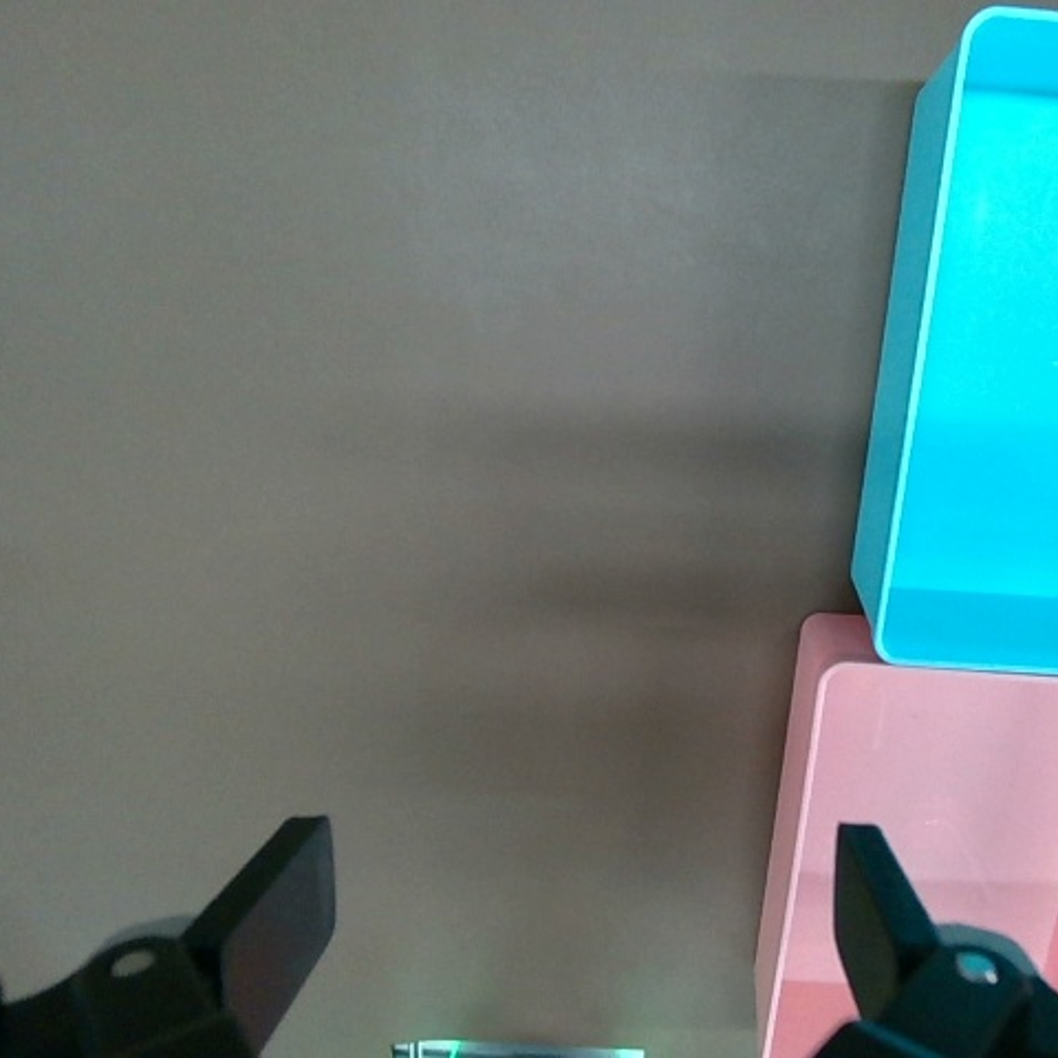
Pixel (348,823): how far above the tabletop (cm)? 0.0
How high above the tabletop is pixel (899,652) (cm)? 9.6
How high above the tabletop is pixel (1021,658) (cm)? 9.4
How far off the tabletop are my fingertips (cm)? 38.6
